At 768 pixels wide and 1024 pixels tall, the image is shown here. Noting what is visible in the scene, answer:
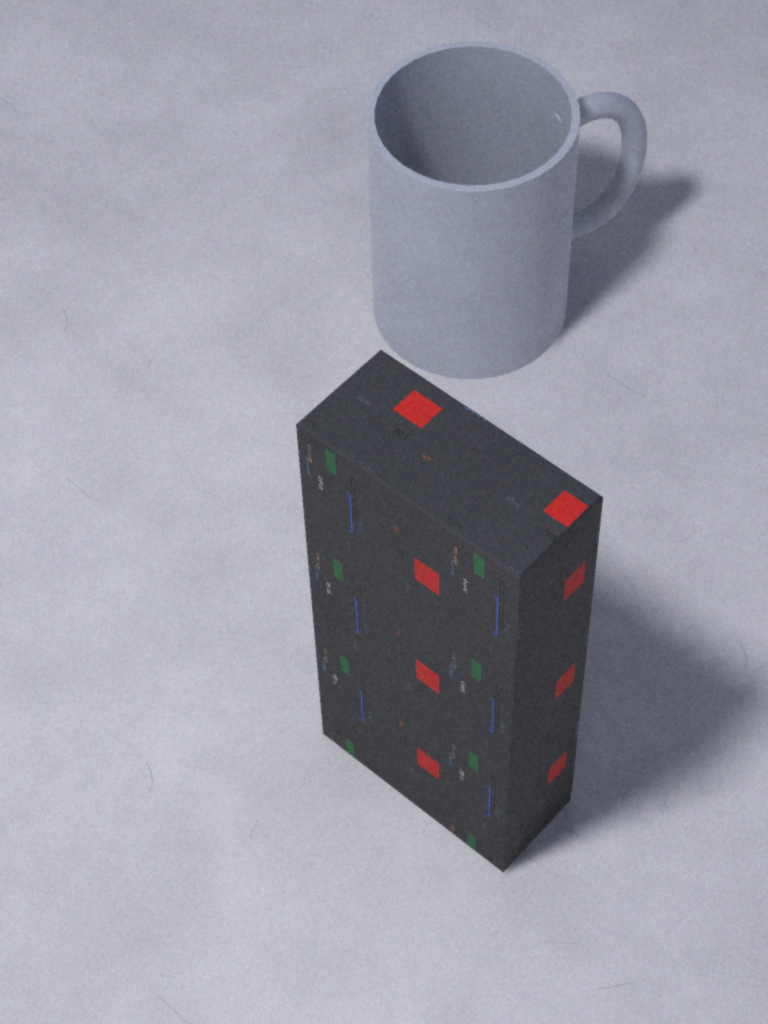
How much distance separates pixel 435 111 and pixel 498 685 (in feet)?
0.928

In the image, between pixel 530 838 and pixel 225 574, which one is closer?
pixel 530 838

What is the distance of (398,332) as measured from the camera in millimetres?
827

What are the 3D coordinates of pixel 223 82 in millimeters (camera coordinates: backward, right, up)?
(-931, -70, 187)

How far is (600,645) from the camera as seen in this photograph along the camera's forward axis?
75.8cm

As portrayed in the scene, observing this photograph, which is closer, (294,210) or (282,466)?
(282,466)

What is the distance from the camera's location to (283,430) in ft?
2.682

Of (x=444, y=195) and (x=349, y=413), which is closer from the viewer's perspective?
(x=349, y=413)

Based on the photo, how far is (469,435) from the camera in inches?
23.34

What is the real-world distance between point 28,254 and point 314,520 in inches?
11.59

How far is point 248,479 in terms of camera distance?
804mm

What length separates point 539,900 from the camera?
2.299 ft

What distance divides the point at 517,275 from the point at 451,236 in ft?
0.113

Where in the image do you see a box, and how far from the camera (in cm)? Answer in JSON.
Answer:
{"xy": [447, 603], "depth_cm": 60.4}

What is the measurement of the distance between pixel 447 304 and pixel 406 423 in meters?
0.208

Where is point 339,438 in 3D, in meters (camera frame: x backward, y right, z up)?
(-0.593, -0.012, 0.020)

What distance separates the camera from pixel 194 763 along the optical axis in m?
0.733

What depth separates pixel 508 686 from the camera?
612mm
